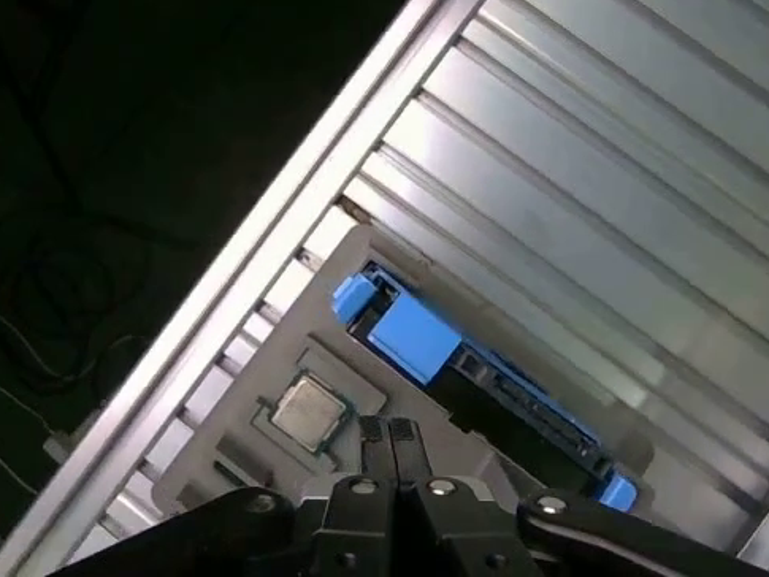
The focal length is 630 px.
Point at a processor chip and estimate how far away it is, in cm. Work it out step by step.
Position in the image: (309, 414)
Endpoints: (284, 394), (334, 432)
Size in pixels = √((334 − 284)² + (432 − 394)²) = 63 px
True size ≈ 3.5 cm
Distance from the camera = focal length × true size ÷ size in pixels = 630 × 3.5 ÷ 63 = 35.0 cm
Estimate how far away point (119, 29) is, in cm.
124.2
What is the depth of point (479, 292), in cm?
37.1
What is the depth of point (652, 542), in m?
0.10
